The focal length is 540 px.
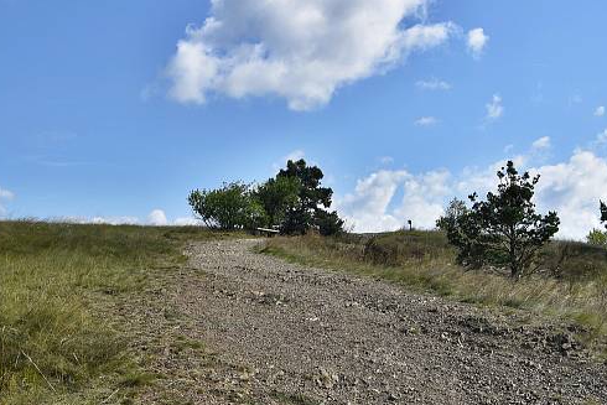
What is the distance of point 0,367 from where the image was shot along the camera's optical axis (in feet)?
20.1

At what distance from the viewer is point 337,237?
1508 inches

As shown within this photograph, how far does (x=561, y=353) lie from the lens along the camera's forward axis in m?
7.87

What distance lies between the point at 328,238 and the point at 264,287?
861 inches

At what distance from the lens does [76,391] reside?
570 centimetres

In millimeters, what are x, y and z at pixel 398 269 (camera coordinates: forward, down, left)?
(15766, 1984, -2789)

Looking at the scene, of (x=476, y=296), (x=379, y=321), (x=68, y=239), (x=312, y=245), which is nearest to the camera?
(x=379, y=321)

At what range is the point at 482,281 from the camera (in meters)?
13.4

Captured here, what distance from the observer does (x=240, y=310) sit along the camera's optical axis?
1015 cm

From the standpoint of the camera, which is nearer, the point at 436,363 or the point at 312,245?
the point at 436,363

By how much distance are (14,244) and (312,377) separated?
49.5ft

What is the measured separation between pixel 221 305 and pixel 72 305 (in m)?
2.80

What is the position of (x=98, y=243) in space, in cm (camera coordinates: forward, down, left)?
(2040, 156, 756)

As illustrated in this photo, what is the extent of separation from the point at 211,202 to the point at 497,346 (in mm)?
33312

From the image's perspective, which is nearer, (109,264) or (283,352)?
(283,352)

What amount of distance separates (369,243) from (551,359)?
22.5m

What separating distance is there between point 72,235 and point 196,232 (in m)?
11.9

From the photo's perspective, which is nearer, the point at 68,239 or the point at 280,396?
the point at 280,396

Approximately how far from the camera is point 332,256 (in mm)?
20306

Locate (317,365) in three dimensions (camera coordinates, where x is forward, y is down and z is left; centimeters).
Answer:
(719, 222, -19)

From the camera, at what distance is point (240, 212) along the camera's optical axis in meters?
39.9

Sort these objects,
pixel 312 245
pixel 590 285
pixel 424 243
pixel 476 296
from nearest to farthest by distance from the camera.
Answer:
pixel 476 296 < pixel 590 285 < pixel 312 245 < pixel 424 243

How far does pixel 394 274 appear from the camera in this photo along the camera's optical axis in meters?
14.8
